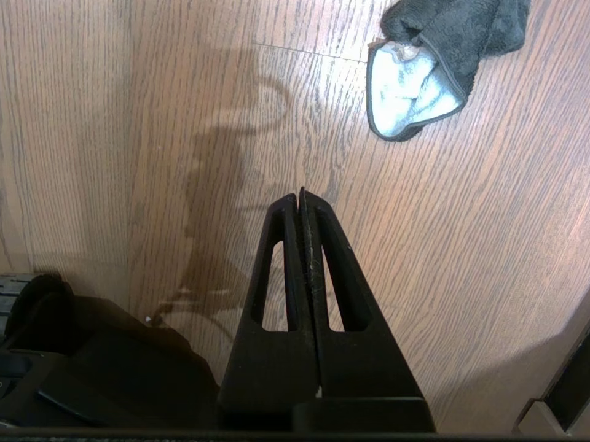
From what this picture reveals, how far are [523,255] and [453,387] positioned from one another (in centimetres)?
22.5

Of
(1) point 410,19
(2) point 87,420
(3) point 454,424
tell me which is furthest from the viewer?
(3) point 454,424

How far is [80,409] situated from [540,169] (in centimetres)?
52.9

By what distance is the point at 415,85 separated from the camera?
39.8cm

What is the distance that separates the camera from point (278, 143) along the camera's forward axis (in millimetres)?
445

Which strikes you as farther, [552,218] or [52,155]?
[552,218]

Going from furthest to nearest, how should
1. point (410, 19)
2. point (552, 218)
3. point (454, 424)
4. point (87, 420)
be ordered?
point (454, 424) → point (552, 218) → point (410, 19) → point (87, 420)

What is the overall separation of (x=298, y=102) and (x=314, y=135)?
0.040 metres

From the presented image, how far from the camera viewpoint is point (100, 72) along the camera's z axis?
0.410 metres

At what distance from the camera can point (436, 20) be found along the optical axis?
1.186 feet

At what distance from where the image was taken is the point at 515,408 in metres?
0.614

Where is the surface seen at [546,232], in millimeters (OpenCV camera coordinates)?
(300, 14, 496)

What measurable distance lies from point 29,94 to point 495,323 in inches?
25.31

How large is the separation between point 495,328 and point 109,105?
0.564m

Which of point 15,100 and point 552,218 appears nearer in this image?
point 15,100

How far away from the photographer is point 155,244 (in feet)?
1.617

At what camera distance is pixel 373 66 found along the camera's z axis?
413 mm

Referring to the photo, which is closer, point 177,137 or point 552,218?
point 177,137

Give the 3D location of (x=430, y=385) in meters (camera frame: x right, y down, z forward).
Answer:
(0.197, 0.241, 0.595)

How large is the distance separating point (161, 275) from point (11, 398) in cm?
22.6

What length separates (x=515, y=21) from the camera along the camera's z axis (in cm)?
37.1

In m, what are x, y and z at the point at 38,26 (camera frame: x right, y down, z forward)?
(-0.267, -0.202, 0.391)

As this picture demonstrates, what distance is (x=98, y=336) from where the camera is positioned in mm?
483
